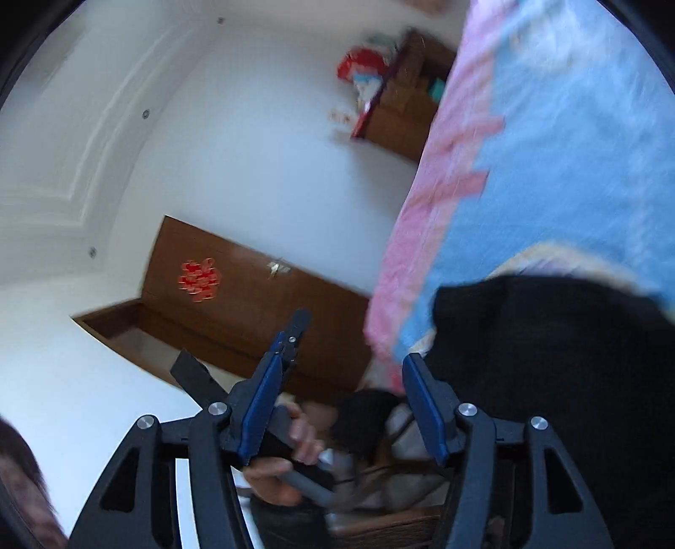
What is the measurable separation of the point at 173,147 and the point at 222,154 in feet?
1.751

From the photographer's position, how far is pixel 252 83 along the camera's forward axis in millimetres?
1741

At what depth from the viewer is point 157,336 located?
185.0 cm

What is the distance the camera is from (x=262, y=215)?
1.928 metres

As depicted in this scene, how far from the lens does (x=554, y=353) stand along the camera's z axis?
0.127 meters

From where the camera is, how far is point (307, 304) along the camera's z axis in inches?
77.78

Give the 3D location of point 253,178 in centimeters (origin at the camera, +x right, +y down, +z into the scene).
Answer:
(-69.8, -89.5, 187.8)

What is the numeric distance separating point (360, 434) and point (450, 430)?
71.5 cm

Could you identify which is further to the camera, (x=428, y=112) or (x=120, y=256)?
(x=120, y=256)

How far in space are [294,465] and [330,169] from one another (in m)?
2.086

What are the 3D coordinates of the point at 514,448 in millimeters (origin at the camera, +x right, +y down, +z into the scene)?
(59, 53, 60)

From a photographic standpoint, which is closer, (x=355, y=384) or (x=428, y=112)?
(x=428, y=112)

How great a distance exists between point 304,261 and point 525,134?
6.136 feet

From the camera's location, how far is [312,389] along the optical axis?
2.100 meters

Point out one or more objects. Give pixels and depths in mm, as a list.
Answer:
- pants (548, 380): 126 mm

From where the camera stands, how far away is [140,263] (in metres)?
1.797

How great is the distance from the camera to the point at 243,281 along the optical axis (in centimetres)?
189.2

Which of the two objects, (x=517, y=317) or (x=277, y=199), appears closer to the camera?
(x=517, y=317)
